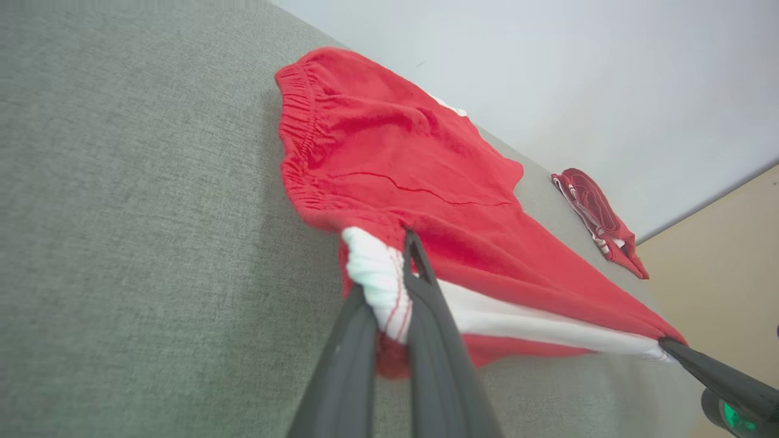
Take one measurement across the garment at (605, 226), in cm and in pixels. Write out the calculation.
Physical size ≈ 23.4 cm
Edge pixels: (566, 169), (642, 279)
Size in the image = √((642 − 566)² + (279 − 169)²) = 134 px
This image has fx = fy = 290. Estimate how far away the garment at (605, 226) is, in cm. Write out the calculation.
Depth = focal length × physical size / size in the image = 290 × 23.4 / 134 = 50.6 cm
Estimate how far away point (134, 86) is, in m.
0.14
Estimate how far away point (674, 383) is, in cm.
35.7
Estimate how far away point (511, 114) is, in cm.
69.5
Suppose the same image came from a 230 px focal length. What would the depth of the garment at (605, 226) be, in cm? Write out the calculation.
Depth = focal length × physical size / size in the image = 230 × 23.4 / 134 = 40.2 cm
